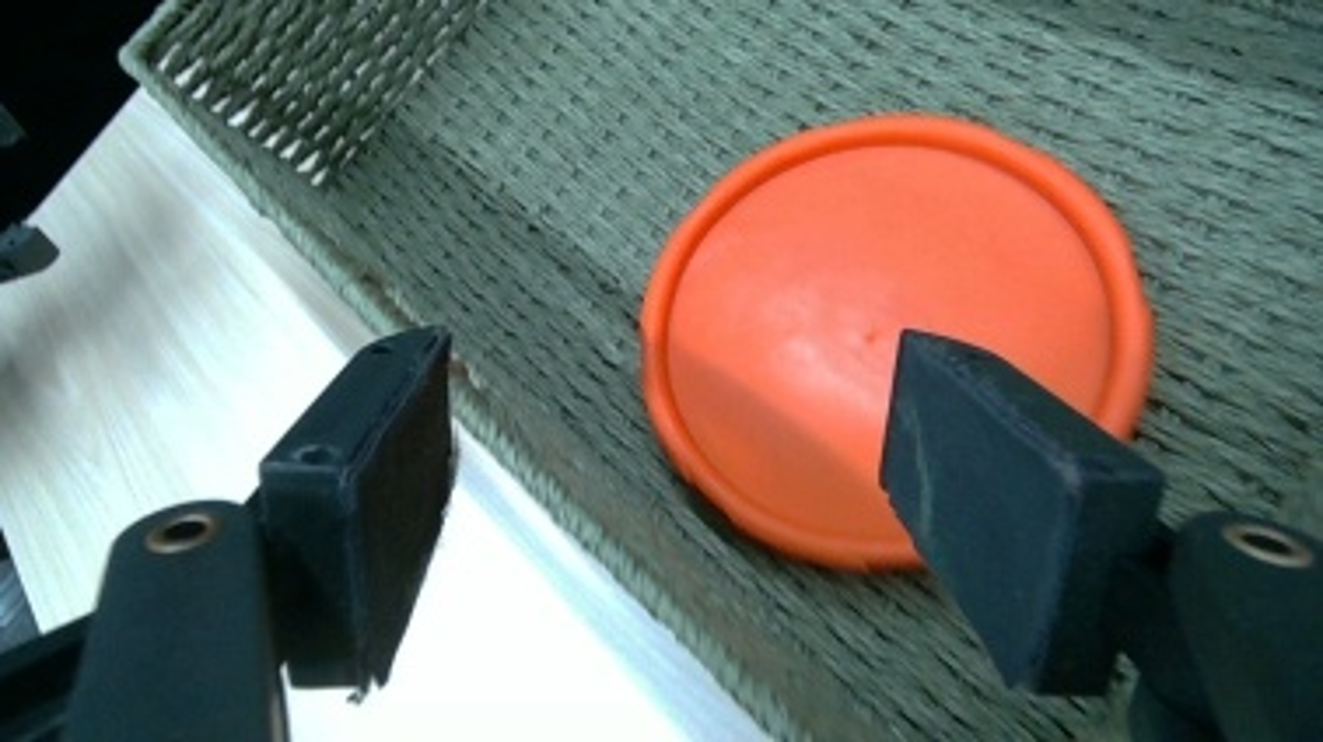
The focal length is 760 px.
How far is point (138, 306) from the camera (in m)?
0.44
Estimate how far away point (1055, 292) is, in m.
0.22
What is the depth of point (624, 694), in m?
0.25
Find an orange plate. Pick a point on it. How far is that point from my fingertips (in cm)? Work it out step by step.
Where the fingertips would meet: pixel (654, 366), depth ≈ 11.2 cm
Orange plate: pixel (897, 225), depth ≈ 24.9 cm
Forward = object depth − fingertip depth = 24.9 − 11.2 = 13.7 cm
Right of the fingertips ≈ 9.1 cm
Down from the fingertips ≈ -3.8 cm
Total distance = √(forward² + right² + down²) = √(13.7² + 9.1² + (-3.8)²) = 16.9 cm
